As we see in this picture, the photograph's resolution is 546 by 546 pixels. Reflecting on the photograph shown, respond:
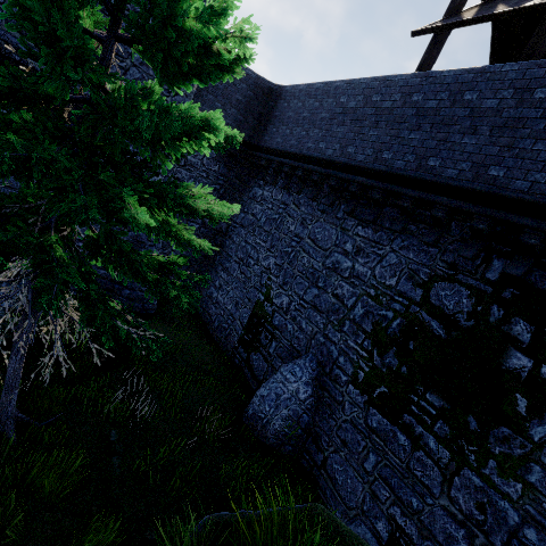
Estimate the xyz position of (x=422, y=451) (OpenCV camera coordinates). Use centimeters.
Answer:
(309, 373, 754)

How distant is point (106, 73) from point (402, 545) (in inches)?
388

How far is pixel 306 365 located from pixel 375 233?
416 centimetres

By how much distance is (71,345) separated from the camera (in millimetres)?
9509

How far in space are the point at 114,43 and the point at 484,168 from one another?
703cm

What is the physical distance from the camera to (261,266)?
14.4 meters

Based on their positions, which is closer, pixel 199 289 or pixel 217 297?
pixel 217 297

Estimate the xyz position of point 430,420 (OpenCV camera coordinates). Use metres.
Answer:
(3.26, 3.09, 7.61)

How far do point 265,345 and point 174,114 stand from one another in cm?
988

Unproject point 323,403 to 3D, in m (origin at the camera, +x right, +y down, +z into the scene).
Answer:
(1.38, 3.63, 9.95)

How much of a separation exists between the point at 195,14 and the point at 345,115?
863 cm

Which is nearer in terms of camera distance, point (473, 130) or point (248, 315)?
point (473, 130)

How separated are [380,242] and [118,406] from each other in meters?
7.69

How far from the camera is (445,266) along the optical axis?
839 cm

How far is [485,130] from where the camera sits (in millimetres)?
8084

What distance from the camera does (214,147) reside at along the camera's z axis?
226 inches

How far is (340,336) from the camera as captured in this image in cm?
1017

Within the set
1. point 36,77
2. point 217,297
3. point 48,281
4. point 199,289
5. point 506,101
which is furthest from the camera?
point 199,289

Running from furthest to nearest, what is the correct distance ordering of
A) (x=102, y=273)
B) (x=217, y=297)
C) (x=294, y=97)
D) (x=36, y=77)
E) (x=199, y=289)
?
(x=199, y=289)
(x=217, y=297)
(x=294, y=97)
(x=102, y=273)
(x=36, y=77)

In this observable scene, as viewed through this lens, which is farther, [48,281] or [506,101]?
[506,101]

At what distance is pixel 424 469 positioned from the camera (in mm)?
7395

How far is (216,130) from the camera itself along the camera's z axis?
422cm

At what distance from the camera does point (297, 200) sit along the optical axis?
13.6 m
